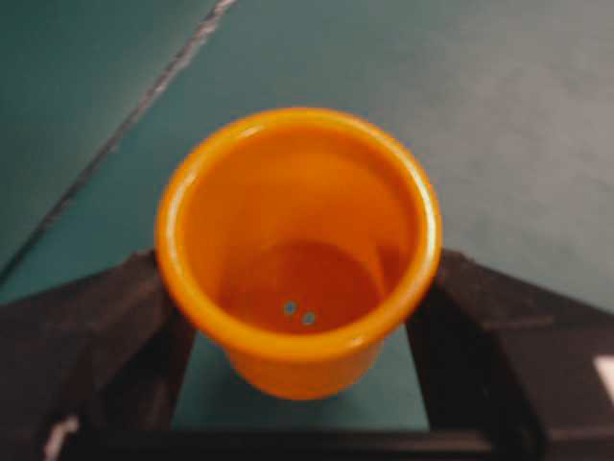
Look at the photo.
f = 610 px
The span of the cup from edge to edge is 5.4 cm.
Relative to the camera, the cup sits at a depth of 15.7 cm.
